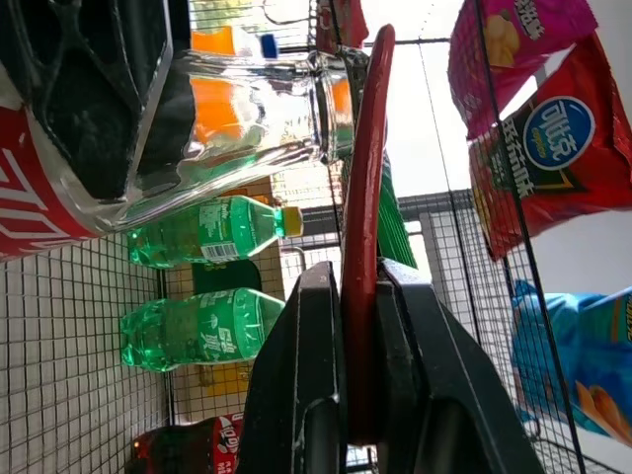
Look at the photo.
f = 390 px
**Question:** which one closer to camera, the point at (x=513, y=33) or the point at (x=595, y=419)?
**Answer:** The point at (x=595, y=419)

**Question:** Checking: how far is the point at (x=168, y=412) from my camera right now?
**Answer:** About 0.394 metres

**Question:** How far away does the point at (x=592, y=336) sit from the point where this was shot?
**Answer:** About 0.278 metres

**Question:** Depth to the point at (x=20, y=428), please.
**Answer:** About 0.197 metres

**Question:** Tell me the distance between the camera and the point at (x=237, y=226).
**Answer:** About 0.343 metres

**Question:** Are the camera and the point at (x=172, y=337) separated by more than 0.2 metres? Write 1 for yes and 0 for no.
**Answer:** 1

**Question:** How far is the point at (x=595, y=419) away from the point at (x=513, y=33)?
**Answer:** About 0.304 metres

